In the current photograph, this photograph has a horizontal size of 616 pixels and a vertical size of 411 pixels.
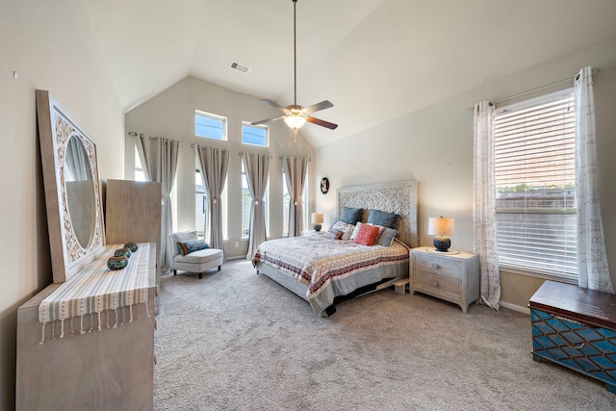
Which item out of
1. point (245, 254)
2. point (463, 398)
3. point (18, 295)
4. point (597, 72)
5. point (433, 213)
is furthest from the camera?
point (245, 254)

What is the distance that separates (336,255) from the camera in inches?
118

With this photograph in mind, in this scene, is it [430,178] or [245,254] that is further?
[245,254]

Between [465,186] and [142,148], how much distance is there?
531 cm

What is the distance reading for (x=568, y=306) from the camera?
1801mm

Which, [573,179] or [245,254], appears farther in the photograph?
[245,254]

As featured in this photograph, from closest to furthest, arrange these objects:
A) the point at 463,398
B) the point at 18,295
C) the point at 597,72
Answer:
1. the point at 18,295
2. the point at 463,398
3. the point at 597,72

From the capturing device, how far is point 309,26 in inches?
128

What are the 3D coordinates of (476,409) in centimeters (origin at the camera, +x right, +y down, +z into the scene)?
(107, 130, 146)

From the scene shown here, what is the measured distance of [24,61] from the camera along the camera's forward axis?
43.6 inches

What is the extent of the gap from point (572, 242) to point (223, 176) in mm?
5340

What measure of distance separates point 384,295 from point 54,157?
3.58m

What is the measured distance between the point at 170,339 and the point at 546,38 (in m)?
4.83

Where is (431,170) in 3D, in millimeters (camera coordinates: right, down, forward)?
(1947, -545, 3625)

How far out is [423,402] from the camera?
1514mm

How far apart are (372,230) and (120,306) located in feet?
10.9

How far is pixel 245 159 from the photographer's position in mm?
5234

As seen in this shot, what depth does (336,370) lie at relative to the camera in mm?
1816

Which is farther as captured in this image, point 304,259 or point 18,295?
point 304,259

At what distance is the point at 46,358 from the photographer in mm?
1005

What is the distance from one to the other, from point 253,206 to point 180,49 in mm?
3096

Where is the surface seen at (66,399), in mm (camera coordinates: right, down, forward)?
(-1087, 876, 1038)

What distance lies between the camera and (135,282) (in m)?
1.27
